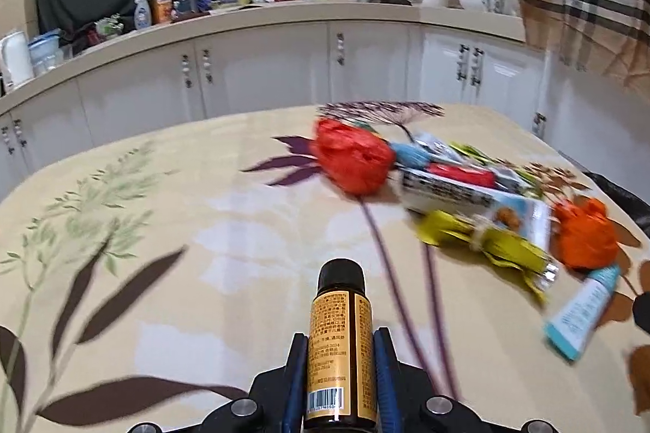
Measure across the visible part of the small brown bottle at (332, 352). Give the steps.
Physical size: about 2.2 cm
Edges: (308, 352), (374, 352)
Size in pixels = 374 - 308 = 66 px
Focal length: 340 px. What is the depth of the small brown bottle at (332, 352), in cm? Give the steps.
Depth = focal length * physical size / size in pixels = 340 * 2.2 / 66 = 11.3 cm
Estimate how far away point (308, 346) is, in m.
0.113
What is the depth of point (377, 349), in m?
0.109
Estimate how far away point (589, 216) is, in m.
0.164
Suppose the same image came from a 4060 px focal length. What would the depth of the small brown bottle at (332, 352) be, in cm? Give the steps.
Depth = focal length * physical size / size in pixels = 4060 * 2.2 / 66 = 135.3 cm
